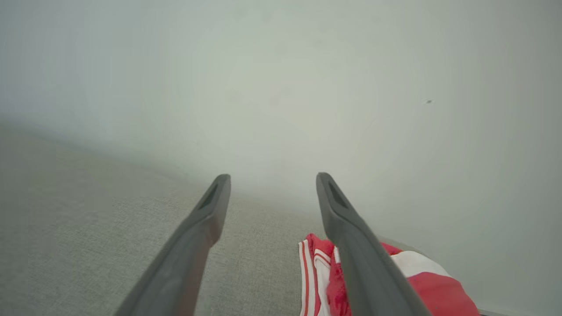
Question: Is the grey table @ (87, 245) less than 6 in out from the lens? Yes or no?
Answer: No.

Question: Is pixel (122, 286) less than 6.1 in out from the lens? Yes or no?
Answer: No.

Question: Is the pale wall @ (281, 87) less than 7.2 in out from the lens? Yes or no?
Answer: No.

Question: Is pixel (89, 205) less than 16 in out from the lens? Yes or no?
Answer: Yes.

